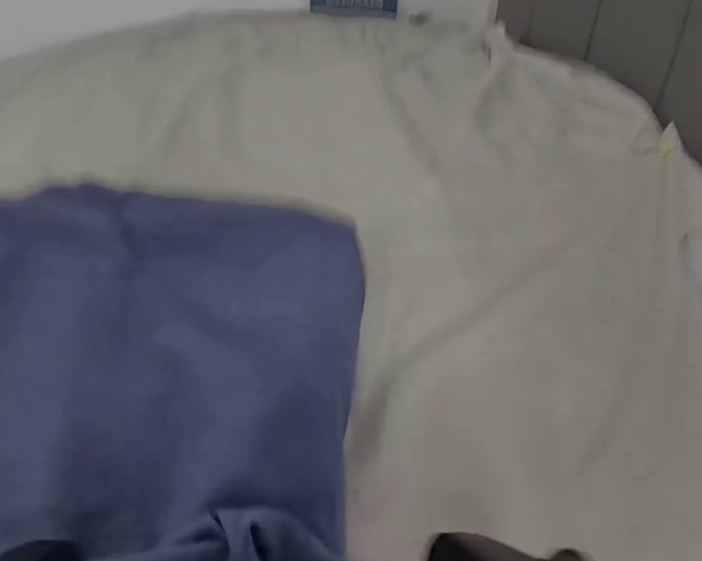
1. Give me the depth of the spot at pixel (179, 130).
(A) 69 centimeters
(B) 35 centimeters
(B)
2. What is the true 3D distance from the spot at pixel (584, 415) to the spot at pixel (179, 130)?
(A) 23 centimeters
(B) 36 centimeters
(B)
3. I want to know how far the spot at pixel (82, 229) is from the camera.
(A) 12 centimeters
(B) 42 centimeters
(C) 22 centimeters
(C)
